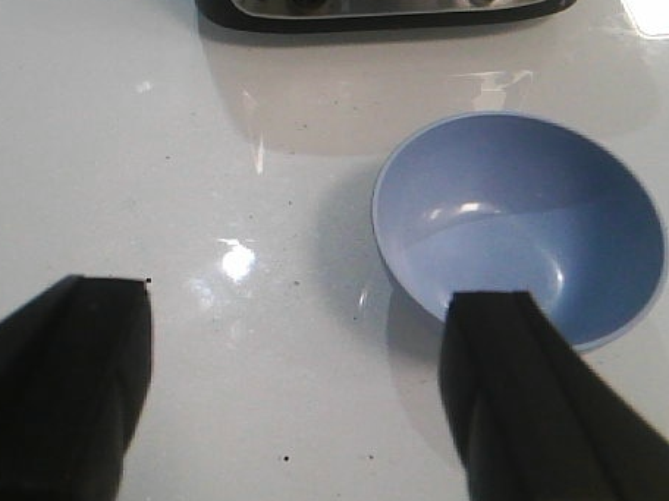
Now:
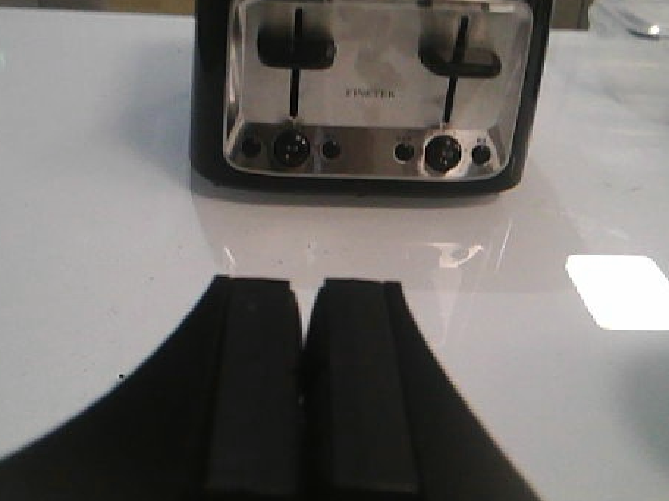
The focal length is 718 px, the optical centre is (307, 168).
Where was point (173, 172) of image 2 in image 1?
[177, 9]
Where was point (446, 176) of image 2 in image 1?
[493, 4]
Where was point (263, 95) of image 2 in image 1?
out of view
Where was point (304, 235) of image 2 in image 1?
[330, 87]
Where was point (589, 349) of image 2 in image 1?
hidden
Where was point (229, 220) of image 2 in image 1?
[246, 73]
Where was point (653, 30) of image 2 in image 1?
out of view
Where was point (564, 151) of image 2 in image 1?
out of view
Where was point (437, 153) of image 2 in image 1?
out of view
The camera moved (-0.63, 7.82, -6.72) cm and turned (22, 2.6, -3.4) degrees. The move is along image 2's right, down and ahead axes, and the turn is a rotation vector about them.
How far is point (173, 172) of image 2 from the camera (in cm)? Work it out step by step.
In image 1: (177, 9)
Lens distortion: small
With the camera's turn undone = (177, 9) rotated by (-22, -2.6, 3.4) degrees = (146, 280)
Shift in y = 280 - 172 = 108 px
Pixels from centre = 280 - 168 = 112 px
Depth = (focal length * move down - pixels from centre * move ahead) / shift = (718 * 7.82 - 112 * (-6.72)) / 108 = (5614.76 - (-752.64)) / 108 = 6367.4 / 108 = 59.0 cm
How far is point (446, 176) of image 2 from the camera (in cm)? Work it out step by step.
In image 1: (493, 4)
Lens distortion: small
With the camera's turn undone = (493, 4) rotated by (-22, -2.6, 3.4) degrees = (458, 294)
Shift in y = 294 - 176 = 118 px
Pixels from centre = 294 - 168 = 126 px
Depth = (focal length * move down - pixels from centre * move ahead) / shift = (718 * 7.82 - 126 * (-6.72)) / 118 = (5614.76 - (-846.72)) / 118 = 6461.48 / 118 = 54.8 cm
